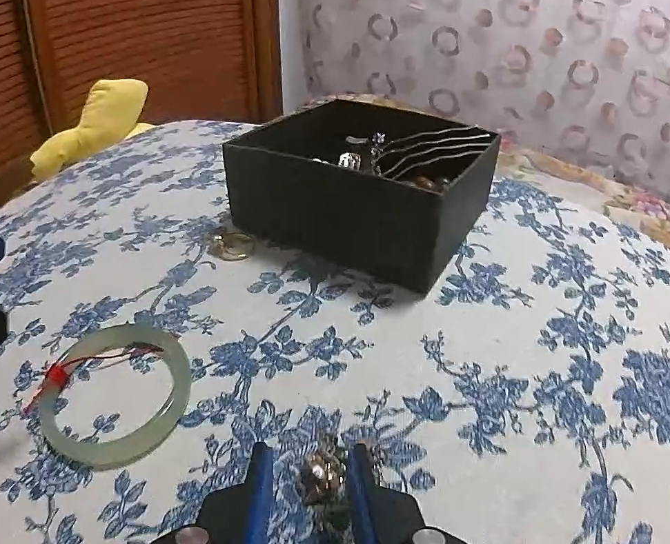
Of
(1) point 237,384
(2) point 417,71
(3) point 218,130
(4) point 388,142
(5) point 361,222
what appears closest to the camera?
(1) point 237,384

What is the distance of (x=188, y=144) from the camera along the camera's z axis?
407 mm

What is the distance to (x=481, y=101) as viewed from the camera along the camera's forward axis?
6.141 ft

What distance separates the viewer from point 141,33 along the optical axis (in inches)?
34.01

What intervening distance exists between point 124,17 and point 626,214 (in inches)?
53.51

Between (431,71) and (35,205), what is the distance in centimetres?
199.1

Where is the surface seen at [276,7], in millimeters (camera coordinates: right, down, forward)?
(-277, -1426, 1932)

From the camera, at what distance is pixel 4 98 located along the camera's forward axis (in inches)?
24.87

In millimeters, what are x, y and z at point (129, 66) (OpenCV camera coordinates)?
(-482, -531, 872)

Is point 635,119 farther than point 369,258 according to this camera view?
Yes

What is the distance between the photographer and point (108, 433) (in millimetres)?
143

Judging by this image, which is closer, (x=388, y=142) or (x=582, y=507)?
(x=582, y=507)

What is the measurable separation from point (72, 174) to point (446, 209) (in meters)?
0.377

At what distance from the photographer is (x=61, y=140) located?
0.542m

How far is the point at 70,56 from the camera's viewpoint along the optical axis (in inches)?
28.04

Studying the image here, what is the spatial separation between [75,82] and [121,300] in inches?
32.97

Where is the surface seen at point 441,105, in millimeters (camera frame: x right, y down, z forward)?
(532, -852, 1988)

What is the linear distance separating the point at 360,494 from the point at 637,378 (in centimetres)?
16.8

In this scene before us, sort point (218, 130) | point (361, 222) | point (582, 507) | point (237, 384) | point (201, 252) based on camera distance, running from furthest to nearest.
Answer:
1. point (218, 130)
2. point (201, 252)
3. point (361, 222)
4. point (237, 384)
5. point (582, 507)

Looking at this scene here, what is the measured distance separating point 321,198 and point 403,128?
0.122 meters

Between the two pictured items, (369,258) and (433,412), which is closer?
(433,412)

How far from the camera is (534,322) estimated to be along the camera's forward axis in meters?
0.199

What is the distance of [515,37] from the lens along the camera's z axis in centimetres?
162.4
